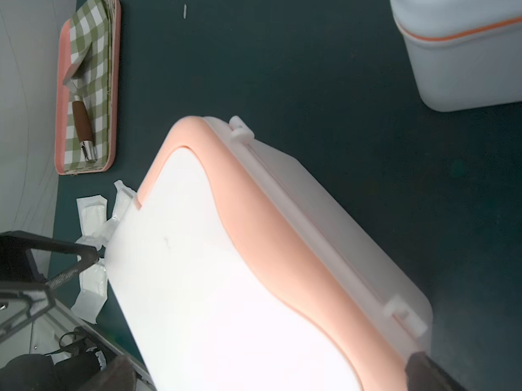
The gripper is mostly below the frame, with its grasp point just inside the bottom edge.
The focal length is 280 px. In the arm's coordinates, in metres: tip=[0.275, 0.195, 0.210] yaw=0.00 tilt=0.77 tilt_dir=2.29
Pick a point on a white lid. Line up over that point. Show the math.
White lid: at (445, 2)
Going straight down, the gripper lands at: (317, 336)
Offset right in the image ≈ 0.057 m
Offset up in the image ≈ 0.134 m
Image right, in the arm's axes = (cos(yaw), sin(yaw)) = (cos(0.00), sin(0.00)) = (1.000, 0.000)
Image up, in the arm's axes = (-sin(yaw), cos(yaw)) = (0.000, 1.000)
Move = offset right * image right + offset up * image up = 0.057 * (1.000, 0.000) + 0.134 * (0.000, 1.000) = (0.057, 0.134) m
Target = tip + move = (0.275, 0.195) + (0.057, 0.134) = (0.332, 0.329) m
Distance to move = sqrt(0.057^2 + 0.134^2) = 0.146 m
Lined up already (within 0.02 m)? 0.146 >= 0.02, so no
